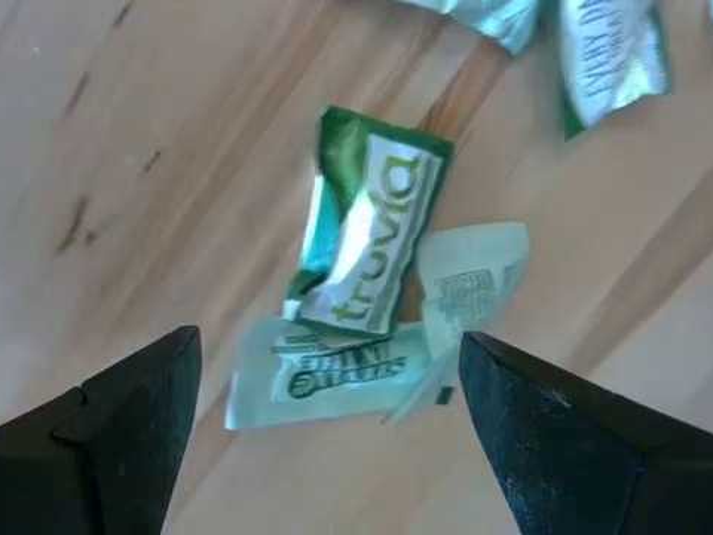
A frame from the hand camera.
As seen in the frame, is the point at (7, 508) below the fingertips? Yes.
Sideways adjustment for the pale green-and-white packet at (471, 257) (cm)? 3.8 cm right, roughly.
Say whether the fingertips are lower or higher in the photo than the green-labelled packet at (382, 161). The fingertips are lower in the photo.
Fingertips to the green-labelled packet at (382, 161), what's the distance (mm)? Around 46 mm to the green-labelled packet at (382, 161).
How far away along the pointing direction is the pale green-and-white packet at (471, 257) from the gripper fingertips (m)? Around 0.029 m forward.
